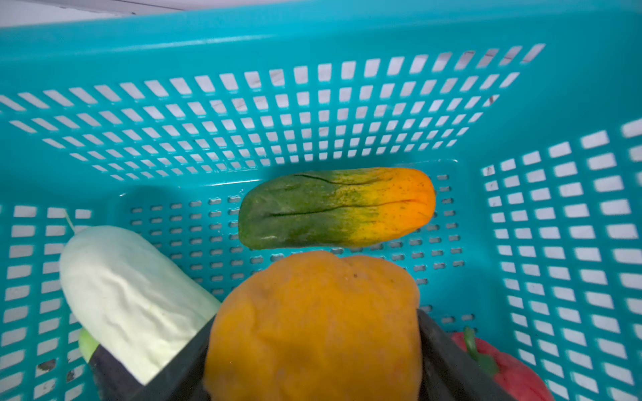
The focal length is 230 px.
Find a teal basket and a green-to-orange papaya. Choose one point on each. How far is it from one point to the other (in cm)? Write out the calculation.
Teal basket: pixel (154, 113), depth ≈ 11.5 cm
Green-to-orange papaya: pixel (364, 206), depth ≈ 13.2 cm
Difference across the image ≈ 11.9 cm
Depth difference = 13.2 − 11.5 = 1.7 cm
Straight-line distance = √(difference across the image² + depth difference²) = √(11.9² + 1.7²) = 12.0 cm
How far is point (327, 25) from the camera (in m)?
0.09
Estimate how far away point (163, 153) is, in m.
0.14
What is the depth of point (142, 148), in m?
0.13
